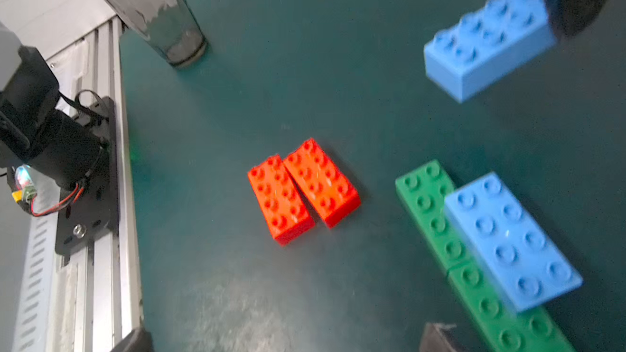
the blue brick width estimate (cm): 4
depth to the blue brick (cm): 17
